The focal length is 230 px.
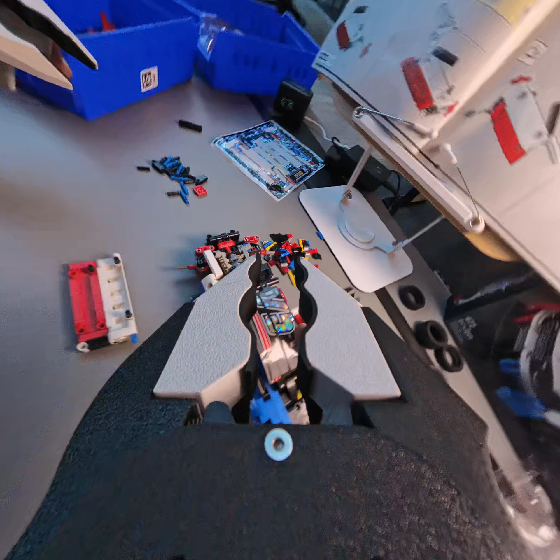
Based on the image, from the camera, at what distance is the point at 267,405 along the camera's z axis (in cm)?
21.2

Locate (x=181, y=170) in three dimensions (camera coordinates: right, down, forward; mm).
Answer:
(-152, -170, 365)

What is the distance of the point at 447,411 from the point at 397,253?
44.6 cm

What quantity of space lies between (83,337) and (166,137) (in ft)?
1.12

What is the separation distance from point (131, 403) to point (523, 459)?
0.52 m

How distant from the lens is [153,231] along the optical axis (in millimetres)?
305

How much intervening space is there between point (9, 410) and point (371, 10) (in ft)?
1.79

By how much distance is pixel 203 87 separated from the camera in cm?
50.2

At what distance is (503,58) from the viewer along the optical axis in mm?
231

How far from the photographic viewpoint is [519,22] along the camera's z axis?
0.697 feet

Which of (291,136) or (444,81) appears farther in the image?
(291,136)

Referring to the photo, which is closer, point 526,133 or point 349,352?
point 349,352

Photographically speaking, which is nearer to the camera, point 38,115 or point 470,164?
point 470,164

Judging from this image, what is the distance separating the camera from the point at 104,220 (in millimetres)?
289

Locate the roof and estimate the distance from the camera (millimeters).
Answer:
(274, 321), 228 millimeters

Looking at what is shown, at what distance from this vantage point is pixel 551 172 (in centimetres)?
23.5

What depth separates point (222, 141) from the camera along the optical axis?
42.5 centimetres

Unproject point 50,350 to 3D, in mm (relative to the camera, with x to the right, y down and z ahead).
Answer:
(-209, 64, 214)
